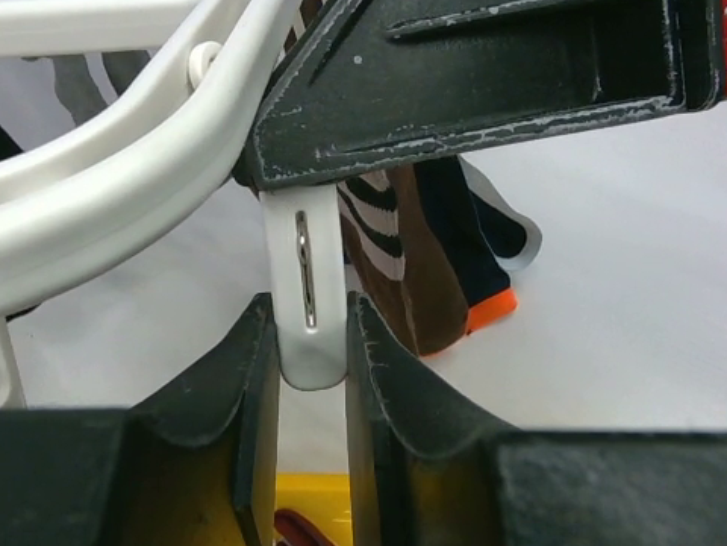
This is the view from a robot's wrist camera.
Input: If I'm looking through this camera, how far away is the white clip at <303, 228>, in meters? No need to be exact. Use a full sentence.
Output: From the lens, the white clip at <303, 228> is about 0.12 meters away.
